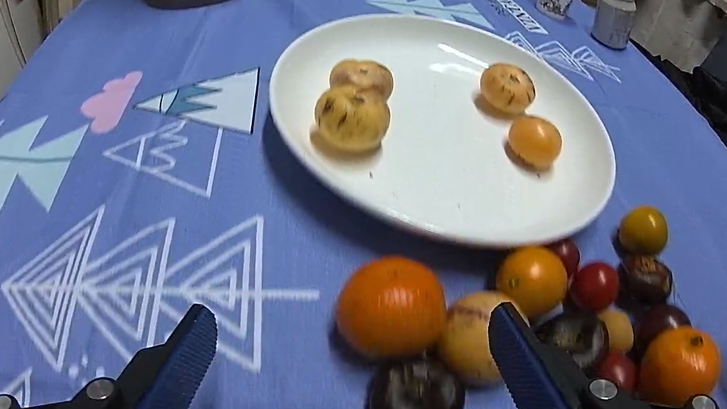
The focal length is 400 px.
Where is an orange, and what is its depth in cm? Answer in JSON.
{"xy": [392, 302], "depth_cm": 15.2}
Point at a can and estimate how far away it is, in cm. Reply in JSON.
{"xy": [614, 18], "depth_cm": 45.3}
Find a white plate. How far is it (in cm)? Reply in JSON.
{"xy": [442, 178], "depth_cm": 24.8}
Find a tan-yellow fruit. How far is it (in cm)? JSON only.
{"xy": [507, 88], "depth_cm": 27.9}
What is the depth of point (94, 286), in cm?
17.8
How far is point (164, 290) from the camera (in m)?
0.184
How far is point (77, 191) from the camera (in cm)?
21.9
